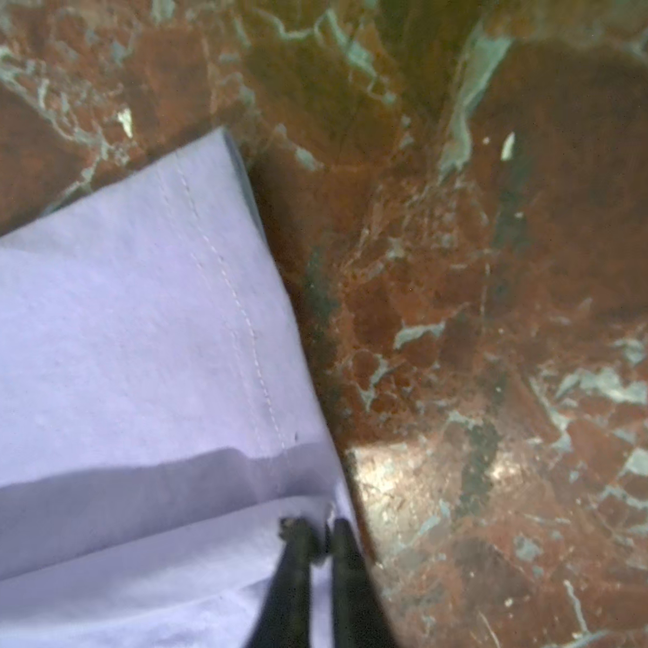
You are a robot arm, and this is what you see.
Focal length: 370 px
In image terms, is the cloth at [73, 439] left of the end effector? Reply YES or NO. YES.
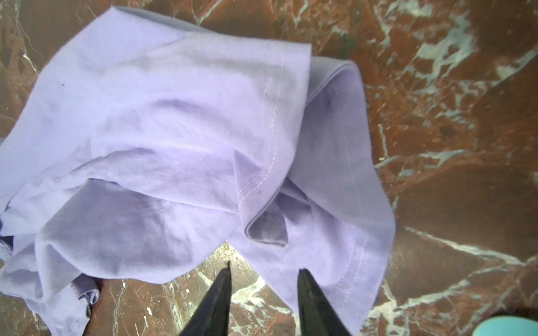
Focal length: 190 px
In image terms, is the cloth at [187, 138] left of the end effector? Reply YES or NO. YES.
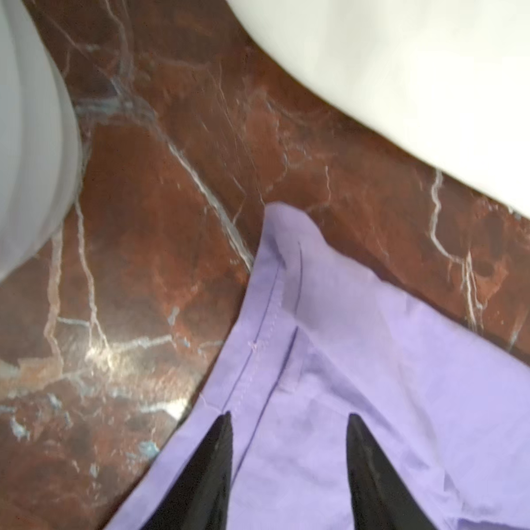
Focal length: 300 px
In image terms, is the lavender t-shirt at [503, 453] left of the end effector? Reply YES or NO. NO.
